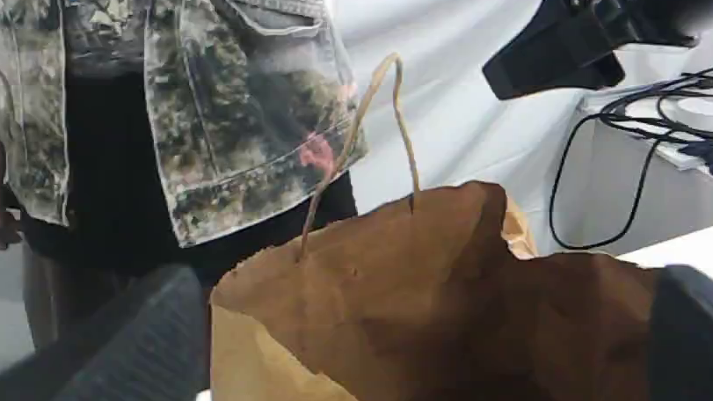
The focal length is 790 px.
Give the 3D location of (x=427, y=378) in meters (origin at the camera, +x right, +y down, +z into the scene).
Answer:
(0.040, 0.099, 0.452)

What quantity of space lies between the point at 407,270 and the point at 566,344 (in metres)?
0.091

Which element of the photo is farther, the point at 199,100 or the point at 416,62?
the point at 416,62

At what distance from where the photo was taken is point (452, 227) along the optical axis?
16.90 inches

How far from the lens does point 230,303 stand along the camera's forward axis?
13.59 inches

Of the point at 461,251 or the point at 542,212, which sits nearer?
the point at 461,251

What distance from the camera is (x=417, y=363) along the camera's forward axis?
17.52 inches

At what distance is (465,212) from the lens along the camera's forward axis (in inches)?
16.93

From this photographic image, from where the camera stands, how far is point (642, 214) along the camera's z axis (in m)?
1.560

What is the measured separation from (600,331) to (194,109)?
39.9 centimetres

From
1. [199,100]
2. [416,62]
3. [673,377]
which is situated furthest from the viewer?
[416,62]

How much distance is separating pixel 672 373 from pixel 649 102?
1672 millimetres

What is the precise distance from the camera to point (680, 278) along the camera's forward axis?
0.110 metres

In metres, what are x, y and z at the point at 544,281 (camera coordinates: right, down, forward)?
(0.097, 0.042, 0.409)

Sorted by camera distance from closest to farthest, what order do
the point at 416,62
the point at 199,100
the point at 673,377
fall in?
the point at 673,377 < the point at 199,100 < the point at 416,62

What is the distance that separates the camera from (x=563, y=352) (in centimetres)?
41.7

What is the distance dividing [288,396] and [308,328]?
0.090 meters

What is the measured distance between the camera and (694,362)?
4.09 inches

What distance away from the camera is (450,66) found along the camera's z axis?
1338mm

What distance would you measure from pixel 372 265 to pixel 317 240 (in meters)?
0.036

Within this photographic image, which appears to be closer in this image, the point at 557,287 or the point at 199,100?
the point at 557,287

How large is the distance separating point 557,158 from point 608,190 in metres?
0.137

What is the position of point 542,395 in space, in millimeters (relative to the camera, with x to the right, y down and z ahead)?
(103, 107, 443)
